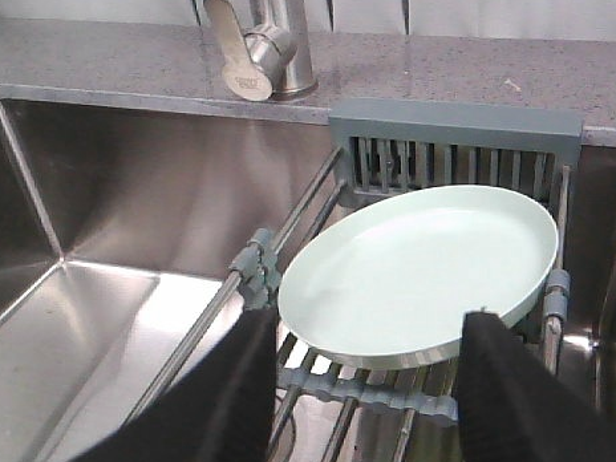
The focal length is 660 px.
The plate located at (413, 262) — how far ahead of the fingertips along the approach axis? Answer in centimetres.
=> 30.7
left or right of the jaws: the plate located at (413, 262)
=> right
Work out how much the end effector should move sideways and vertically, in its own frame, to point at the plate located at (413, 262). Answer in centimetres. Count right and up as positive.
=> 3.3, -13.9
